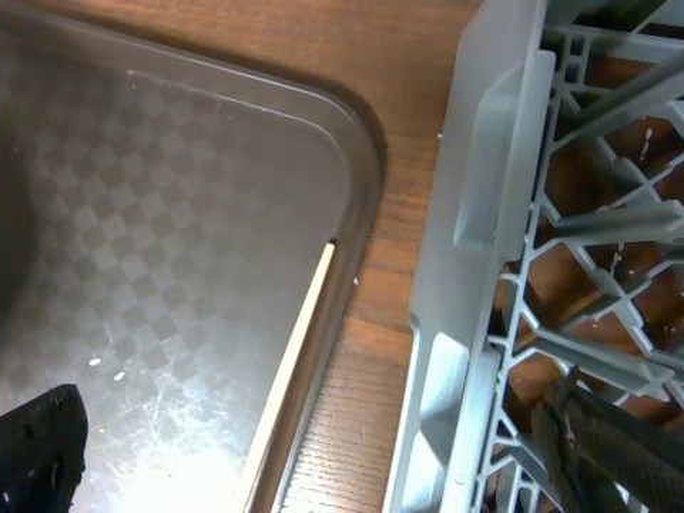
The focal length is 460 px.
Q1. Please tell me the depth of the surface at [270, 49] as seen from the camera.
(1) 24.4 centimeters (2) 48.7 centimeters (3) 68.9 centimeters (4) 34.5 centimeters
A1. (1)

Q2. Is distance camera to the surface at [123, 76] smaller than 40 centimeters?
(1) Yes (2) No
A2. (1)

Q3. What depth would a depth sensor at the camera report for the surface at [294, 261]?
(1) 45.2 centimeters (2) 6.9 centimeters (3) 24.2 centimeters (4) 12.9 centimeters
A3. (3)

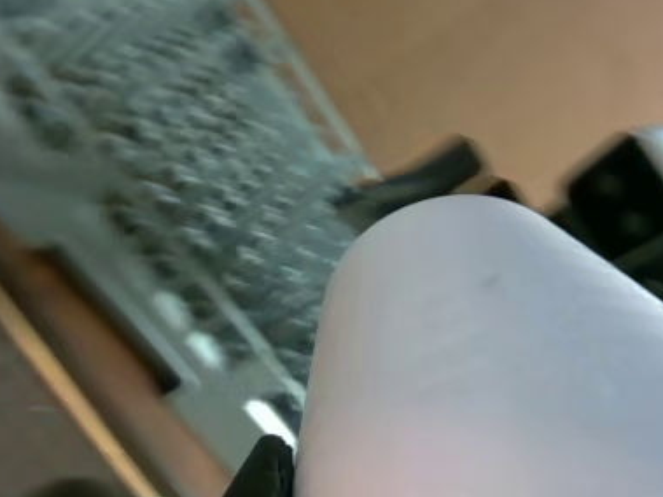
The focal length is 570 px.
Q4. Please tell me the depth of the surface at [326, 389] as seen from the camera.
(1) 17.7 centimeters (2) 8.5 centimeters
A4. (2)

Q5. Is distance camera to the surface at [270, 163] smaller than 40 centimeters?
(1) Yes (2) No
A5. (2)

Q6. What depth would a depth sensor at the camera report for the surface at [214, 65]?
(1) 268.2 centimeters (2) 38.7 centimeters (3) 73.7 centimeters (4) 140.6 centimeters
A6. (3)

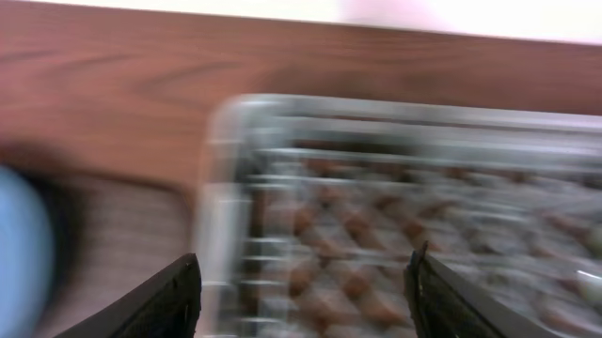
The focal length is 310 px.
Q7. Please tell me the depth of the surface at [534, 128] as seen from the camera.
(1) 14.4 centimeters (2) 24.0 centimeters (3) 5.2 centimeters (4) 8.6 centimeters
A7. (2)

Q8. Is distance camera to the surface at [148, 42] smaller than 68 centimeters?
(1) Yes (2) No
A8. (1)

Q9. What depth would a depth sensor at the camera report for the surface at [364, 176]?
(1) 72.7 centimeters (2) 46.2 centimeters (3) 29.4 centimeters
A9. (3)

